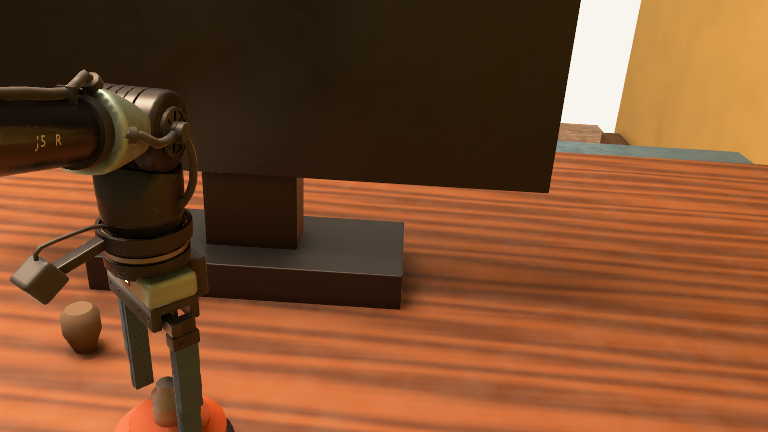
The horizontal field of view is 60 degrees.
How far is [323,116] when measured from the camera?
30.34 inches

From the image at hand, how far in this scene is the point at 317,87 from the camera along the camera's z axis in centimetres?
75.7

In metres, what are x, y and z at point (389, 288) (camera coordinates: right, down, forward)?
(0.007, 0.091, 0.829)

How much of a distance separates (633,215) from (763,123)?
1390 mm

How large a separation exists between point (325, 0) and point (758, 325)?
0.676m

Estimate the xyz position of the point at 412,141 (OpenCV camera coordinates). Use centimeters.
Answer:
(3.4, -8.8, 77.9)

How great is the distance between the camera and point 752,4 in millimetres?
2339

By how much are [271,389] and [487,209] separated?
577mm

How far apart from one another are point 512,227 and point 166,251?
0.707 metres

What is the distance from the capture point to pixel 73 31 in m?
0.742

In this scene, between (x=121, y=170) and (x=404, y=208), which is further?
(x=404, y=208)

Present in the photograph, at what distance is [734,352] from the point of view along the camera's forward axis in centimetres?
79.5

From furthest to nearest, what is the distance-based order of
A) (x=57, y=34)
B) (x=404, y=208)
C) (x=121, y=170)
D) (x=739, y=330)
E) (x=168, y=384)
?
(x=404, y=208)
(x=739, y=330)
(x=57, y=34)
(x=168, y=384)
(x=121, y=170)

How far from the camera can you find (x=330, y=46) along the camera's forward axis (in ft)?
2.417

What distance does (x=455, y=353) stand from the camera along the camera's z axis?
0.765 m

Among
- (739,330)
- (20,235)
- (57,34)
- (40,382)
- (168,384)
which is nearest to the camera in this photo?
(168,384)

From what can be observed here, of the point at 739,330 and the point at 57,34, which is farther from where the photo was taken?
the point at 739,330

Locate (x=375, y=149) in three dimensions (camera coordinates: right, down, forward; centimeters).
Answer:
(-1.0, -7.9, 78.5)

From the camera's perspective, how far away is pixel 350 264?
841mm

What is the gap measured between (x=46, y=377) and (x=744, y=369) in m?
0.774

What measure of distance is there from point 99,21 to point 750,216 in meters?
1.087

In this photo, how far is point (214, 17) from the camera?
2.391 ft

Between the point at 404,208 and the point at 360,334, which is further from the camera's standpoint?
the point at 404,208
